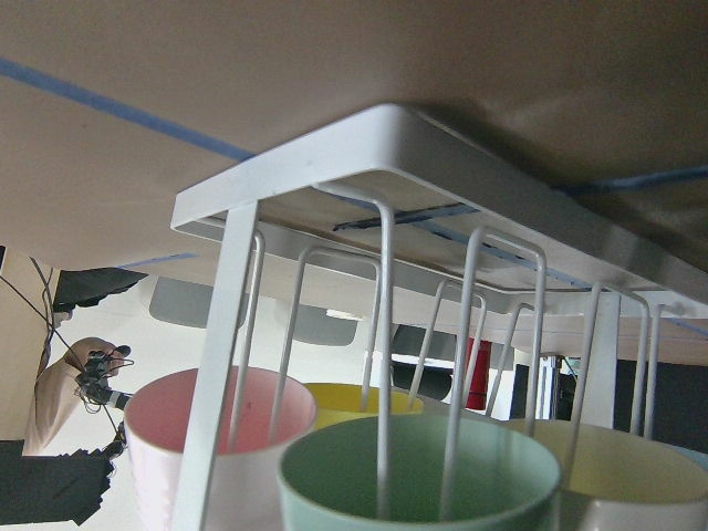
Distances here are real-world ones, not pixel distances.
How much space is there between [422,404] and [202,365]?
143 millimetres

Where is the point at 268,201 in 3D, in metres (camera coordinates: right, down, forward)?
(-0.034, -0.026, 0.201)

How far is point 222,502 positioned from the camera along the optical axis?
0.181 meters

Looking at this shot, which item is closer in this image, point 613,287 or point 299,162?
point 299,162

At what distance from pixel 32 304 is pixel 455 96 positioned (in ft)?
3.553

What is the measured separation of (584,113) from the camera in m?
0.104

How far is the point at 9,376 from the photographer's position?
95.4 cm

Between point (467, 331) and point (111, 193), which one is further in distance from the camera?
point (111, 193)

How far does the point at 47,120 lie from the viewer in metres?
0.147

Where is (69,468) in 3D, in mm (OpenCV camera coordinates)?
(-563, 395, 1011)

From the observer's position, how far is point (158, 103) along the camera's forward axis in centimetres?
12.6

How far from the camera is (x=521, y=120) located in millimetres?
110

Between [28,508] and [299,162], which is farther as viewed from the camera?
[28,508]

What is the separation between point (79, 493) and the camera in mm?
1015

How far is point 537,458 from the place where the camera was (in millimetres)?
159

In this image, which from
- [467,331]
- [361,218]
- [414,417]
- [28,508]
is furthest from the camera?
[28,508]

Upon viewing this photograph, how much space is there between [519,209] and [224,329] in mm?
89

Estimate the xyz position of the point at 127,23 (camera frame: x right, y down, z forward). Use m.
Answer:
(-0.042, -0.045, 0.095)

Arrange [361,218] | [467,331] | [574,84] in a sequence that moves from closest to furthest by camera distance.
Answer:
[574,84], [467,331], [361,218]

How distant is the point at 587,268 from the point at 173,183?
0.187 meters

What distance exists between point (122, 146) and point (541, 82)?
125 millimetres

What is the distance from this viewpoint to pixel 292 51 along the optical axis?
9.6 centimetres

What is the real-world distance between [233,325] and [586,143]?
10.2 cm
